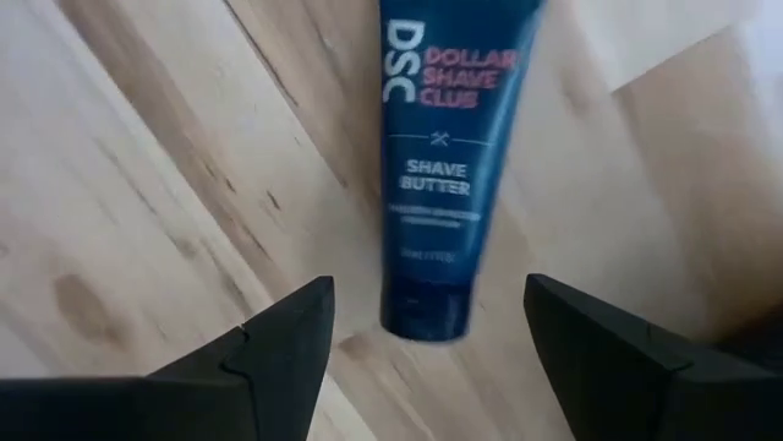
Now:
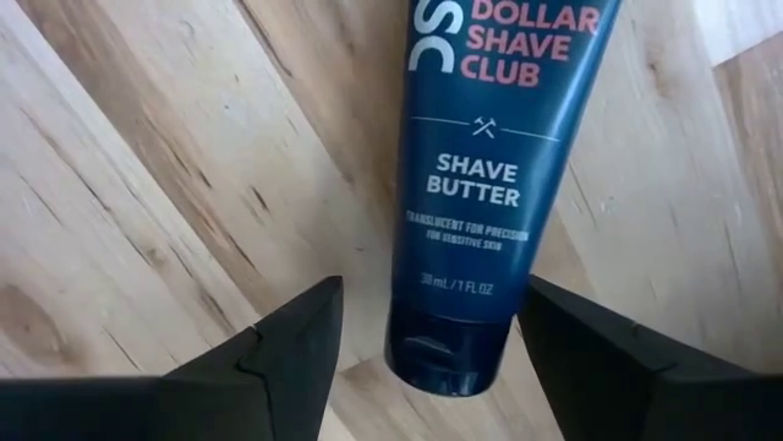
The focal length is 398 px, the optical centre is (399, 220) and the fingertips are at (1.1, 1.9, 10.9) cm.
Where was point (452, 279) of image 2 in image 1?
[425, 251]
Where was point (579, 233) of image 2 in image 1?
[523, 218]
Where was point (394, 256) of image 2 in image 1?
[382, 238]
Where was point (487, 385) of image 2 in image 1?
[461, 331]
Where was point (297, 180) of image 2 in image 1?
[303, 185]
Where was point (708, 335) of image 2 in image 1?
[634, 299]
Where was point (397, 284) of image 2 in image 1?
[386, 259]
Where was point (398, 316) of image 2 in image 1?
[390, 284]
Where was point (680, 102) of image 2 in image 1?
[590, 119]
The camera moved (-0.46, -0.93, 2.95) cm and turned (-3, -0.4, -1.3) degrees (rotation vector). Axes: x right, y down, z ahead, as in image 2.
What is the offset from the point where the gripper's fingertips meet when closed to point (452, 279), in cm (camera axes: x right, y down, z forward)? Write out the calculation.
In image 1: (425, 251)
Lens distortion: small
Without the rotation = (425, 251) rotated by (3, 0.4, 1.3) degrees = (427, 231)
Shift in y = 231 - 279 = -48 px
Pixels from centre = 231 - 220 = 11 px
Depth = (focal length · move down - pixels from centre · move ahead) / shift = (398 · (-0.93) - 11 · 2.95) / (-48) = (-370.14 - 32.45) / (-48) = -402.59 / (-48) = 8.4 cm
Right of the camera = (x - centre x) · depth / focal length = (452 - 399) · 8.4 / 398 = 1.1 cm
Down from the camera = (y - centre y) · depth / focal length = (279 - 220) · 8.4 / 398 = 1.2 cm
Offset = (right, down, depth) - fingertips = (1.1, 1.2, 8.4) - (1.1, 1.9, 10.9) = (0.0, -0.7, -2.5) cm
If I closed now, would that point be between the fingertips? maybe
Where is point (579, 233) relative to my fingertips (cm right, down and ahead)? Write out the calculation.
In image 1: (523, 218)
Lens distortion: small
Without the rotation = (523, 218) rotated by (3, 0.4, 1.3) degrees = (526, 200)
Shift in x = 526 - 579 = -53 px
Pixels from centre = 526 - 399 = 127 px
Depth = (focal length · move right - pixels from centre · move ahead) / shift = (398 · (-0.46) - 127 · 2.95) / (-53) = (-183.08 - 374.65) / (-53) = -557.73 / (-53) = 10.5 cm
Right of the camera = (x - centre x) · depth / focal length = (579 - 399) · 10.5 / 398 = 4.7 cm
Down from the camera = (y - centre y) · depth / focal length = (233 - 220) · 10.5 / 398 = 0.3 cm
Offset = (right, down, depth) - fingertips = (4.7, 0.3, 10.5) - (1.1, 1.9, 10.9) = (3.6, -1.6, -0.4) cm
If I closed now, would that point be between the fingertips? maybe
